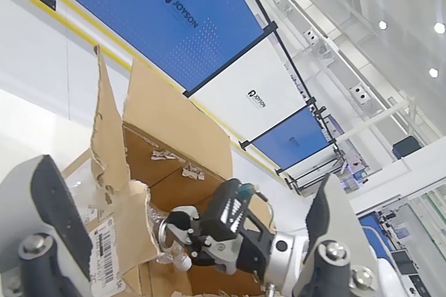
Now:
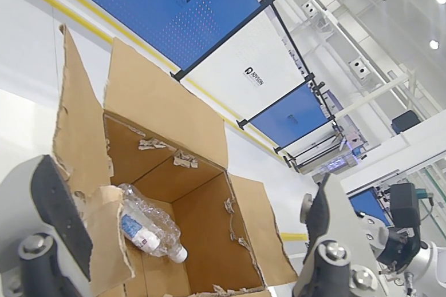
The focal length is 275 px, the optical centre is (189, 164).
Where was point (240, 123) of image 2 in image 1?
[242, 144]
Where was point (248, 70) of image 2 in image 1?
[251, 92]
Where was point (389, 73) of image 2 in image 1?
[389, 99]
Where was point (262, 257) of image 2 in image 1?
hidden
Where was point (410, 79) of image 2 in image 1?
[410, 105]
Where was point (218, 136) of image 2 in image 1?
[224, 151]
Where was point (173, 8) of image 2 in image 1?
[180, 32]
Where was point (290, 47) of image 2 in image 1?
[292, 72]
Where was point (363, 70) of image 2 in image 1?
[363, 95]
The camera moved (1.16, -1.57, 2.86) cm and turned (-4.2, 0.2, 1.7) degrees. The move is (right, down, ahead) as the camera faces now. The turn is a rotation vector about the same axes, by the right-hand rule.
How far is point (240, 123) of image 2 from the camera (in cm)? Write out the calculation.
Same point in image 1: (242, 144)
Lens distortion: small
With the camera's turn undone = (242, 144) rotated by (4.2, -0.2, -1.7) degrees = (241, 122)
Disparity in x = 241 - 240 = 1 px, too small to triangulate
Estimated depth: about 385.3 cm
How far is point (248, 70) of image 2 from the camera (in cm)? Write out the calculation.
Same point in image 1: (251, 92)
Lens distortion: small
With the camera's turn undone = (251, 92) rotated by (4.2, -0.2, -1.7) degrees = (249, 68)
Disparity in y = 68 - 70 = -2 px, too small to triangulate
Estimated depth: about 303.6 cm
